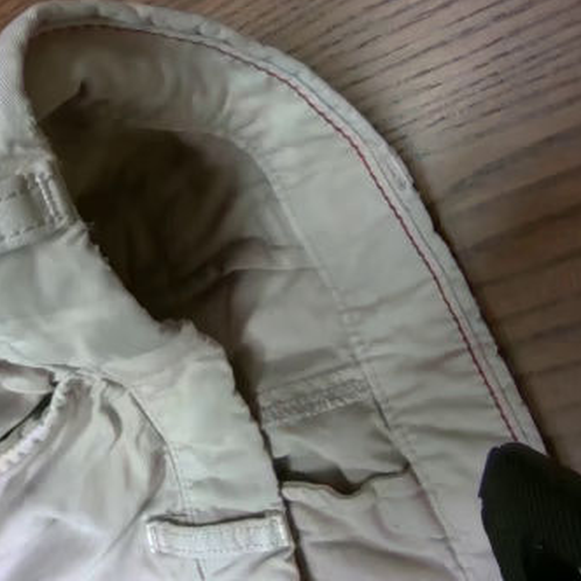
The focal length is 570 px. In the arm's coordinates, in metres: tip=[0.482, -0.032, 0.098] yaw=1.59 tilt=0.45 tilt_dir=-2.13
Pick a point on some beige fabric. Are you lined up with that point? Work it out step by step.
Beige fabric: pixel (268, 352)
Going straight down, the gripper lands at: (321, 330)
Error right in the picture: about -0.015 m
Error up in the picture: about -0.008 m
Picture right, in the arm's axes = (cos(yaw), sin(yaw)) = (cos(1.59), sin(1.59)) = (-0.019, 1.000)
Picture up, in the arm's axes = (-sin(yaw), cos(yaw)) = (-1.000, -0.019)
Move = error right * picture right + error up * picture up = -0.015 * (-0.019, 1.000) + (-0.008) * (-1.000, -0.019) = (0.008, -0.015) m
New position = tip + move = (0.482, -0.032) + (0.008, -0.015) = (0.490, -0.047) m
Distance to move = sqrt(0.008^2 + (-0.015)^2) = 0.017 m
Lined up (within 0.02 m)? 0.017 < 0.02, so yes
